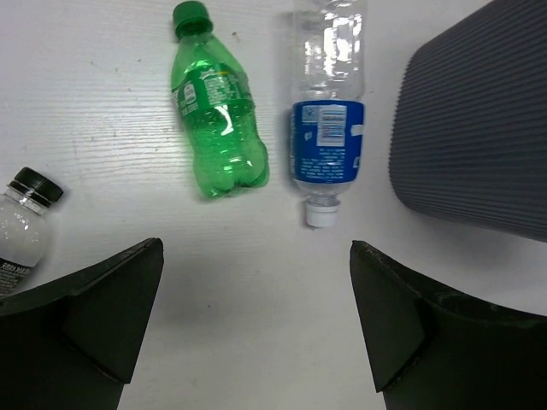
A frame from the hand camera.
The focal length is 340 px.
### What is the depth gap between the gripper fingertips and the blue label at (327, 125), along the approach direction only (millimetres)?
147 millimetres

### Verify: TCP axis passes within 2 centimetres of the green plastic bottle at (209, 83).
no

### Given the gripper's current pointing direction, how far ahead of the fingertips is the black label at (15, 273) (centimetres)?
2.9 centimetres

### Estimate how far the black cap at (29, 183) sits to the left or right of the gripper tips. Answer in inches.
left by 6.6 inches

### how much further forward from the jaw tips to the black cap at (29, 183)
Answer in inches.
3.3 inches

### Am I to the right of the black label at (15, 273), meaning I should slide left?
yes

